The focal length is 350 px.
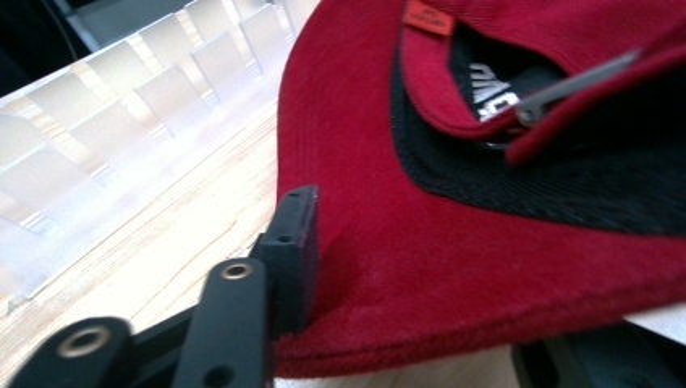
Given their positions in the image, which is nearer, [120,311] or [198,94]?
[120,311]

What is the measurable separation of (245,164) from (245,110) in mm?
43

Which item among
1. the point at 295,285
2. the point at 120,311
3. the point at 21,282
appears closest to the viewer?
the point at 295,285

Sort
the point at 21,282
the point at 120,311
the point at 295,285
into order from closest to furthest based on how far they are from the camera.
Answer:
1. the point at 295,285
2. the point at 120,311
3. the point at 21,282

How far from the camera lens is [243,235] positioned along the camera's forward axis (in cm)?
20.0

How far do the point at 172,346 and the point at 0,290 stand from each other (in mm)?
215

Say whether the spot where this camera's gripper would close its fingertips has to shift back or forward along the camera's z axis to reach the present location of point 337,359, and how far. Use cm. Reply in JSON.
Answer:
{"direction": "back", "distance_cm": 2.9}

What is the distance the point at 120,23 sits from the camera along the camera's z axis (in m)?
1.403

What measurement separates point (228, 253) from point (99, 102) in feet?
0.474

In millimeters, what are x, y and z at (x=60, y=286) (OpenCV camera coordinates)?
(-161, 52, 196)

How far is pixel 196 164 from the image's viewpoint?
0.784 feet

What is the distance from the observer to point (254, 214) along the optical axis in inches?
8.20

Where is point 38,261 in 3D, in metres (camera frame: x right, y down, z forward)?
(-0.168, 0.036, 0.189)

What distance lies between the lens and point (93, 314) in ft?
0.599

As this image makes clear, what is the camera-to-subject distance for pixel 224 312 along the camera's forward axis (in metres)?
0.060

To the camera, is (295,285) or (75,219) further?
(75,219)

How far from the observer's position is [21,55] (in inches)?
51.72

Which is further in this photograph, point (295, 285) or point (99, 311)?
point (99, 311)

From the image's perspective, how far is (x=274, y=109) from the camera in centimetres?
26.7

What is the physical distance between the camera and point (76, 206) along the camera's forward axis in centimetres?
19.2

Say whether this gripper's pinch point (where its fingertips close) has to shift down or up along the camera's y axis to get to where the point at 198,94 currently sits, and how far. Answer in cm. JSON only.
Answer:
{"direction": "up", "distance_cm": 6.9}

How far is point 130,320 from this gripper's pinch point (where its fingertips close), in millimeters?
147

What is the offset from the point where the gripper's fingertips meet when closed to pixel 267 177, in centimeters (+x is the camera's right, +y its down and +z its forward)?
(-5.9, -1.8, 11.3)

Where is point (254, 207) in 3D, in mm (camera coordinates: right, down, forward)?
(-54, 7, 211)

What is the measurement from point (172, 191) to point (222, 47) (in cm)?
9.8

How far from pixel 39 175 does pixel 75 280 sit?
0.064 m

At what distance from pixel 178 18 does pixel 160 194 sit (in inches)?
5.06
